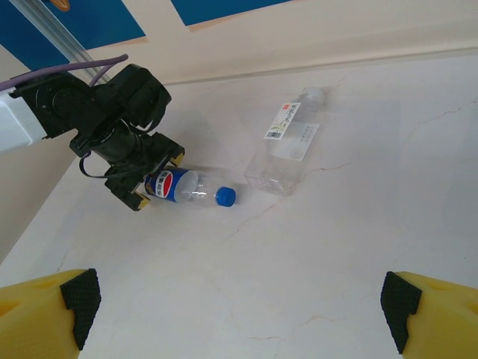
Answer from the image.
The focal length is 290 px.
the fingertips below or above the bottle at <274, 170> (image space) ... Below.
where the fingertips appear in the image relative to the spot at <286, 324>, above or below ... Above.
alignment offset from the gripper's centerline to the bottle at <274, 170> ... 5.6 cm right and 13.2 cm down.
